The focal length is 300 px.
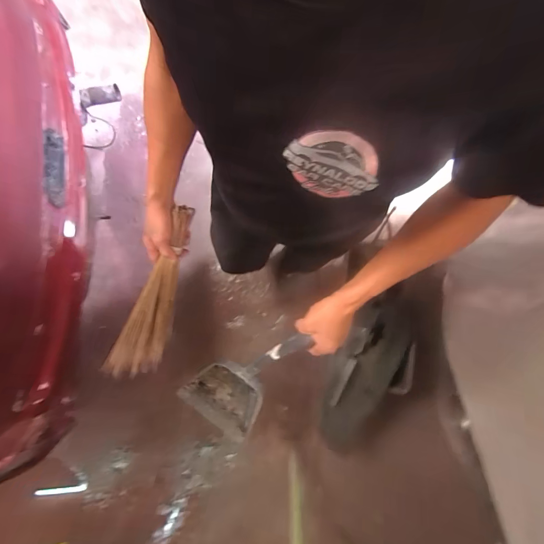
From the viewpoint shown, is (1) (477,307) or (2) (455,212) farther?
(1) (477,307)

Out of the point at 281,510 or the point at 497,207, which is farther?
the point at 281,510

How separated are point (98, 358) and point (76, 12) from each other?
1.777 metres

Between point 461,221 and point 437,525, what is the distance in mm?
1244

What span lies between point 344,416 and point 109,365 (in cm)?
100.8

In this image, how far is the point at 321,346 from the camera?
508 mm

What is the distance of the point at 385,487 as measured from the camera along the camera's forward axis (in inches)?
47.89

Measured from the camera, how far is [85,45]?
154.6 cm

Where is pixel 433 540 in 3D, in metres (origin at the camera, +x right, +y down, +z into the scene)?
(0.574, 0.951, 1.056)

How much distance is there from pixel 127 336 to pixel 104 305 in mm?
759

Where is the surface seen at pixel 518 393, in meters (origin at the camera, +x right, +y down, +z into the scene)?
(0.743, 0.366, 0.898)

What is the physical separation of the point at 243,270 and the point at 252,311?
43.6cm

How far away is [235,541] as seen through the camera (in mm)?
1268

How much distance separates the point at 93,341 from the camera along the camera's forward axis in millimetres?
1288

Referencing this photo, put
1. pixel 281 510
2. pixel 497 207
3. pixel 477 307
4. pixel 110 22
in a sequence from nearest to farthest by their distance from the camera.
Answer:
pixel 497 207 < pixel 477 307 < pixel 281 510 < pixel 110 22

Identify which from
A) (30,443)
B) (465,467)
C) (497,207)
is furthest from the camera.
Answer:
(465,467)

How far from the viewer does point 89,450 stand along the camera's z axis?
1.318 metres

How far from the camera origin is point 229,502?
1.348 metres

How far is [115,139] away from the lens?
58.24 inches

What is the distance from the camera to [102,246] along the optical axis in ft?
4.470

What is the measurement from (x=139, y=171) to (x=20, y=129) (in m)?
0.903

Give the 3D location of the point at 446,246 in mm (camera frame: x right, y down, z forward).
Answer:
(231, -34, 393)

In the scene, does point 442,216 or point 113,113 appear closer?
point 442,216
